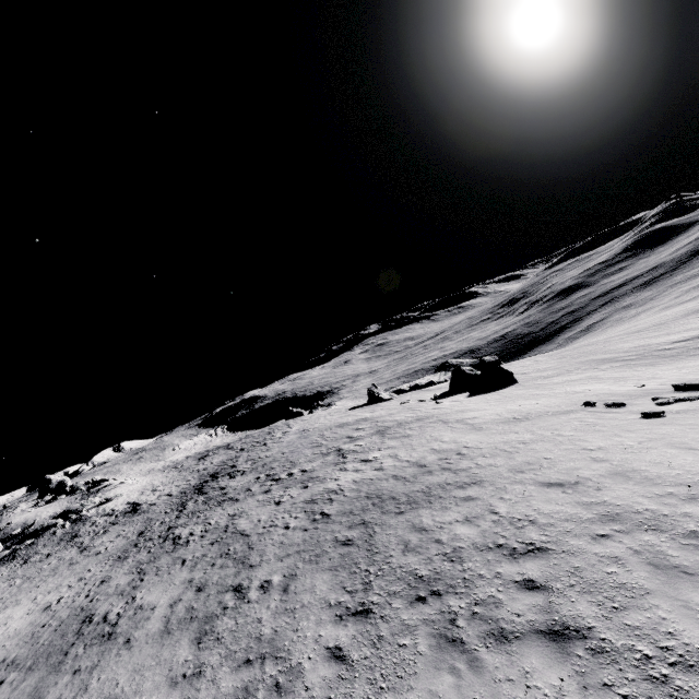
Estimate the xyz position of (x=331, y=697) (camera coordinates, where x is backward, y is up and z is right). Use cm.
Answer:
(-614, -611, -32)

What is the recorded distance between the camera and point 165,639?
32.9 ft

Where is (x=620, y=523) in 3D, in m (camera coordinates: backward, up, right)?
(-7.66, -3.82, 5.95)

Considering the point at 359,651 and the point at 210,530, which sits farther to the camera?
the point at 210,530

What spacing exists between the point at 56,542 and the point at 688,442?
4542 centimetres

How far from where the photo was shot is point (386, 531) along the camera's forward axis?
35.9 feet

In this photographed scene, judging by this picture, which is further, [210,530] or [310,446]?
[310,446]

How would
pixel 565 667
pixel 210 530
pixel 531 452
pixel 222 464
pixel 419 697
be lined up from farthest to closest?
1. pixel 222 464
2. pixel 210 530
3. pixel 531 452
4. pixel 419 697
5. pixel 565 667

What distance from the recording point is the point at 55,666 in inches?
442

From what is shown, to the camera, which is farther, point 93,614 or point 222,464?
point 222,464

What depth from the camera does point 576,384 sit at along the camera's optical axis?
25312 mm

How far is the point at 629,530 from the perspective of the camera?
24.2 feet

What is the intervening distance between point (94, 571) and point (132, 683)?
1504cm

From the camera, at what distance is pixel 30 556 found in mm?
30672

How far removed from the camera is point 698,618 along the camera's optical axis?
203 inches

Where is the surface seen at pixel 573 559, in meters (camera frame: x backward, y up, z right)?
(-7.09, -4.27, 4.56)

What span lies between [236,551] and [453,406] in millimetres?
17798

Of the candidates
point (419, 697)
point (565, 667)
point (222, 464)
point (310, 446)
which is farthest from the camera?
point (222, 464)

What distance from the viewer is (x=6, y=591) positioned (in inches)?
926

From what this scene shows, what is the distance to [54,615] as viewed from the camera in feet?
52.3

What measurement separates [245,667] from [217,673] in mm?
746

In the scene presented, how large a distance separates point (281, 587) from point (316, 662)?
3517 millimetres

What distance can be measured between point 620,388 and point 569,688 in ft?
69.1
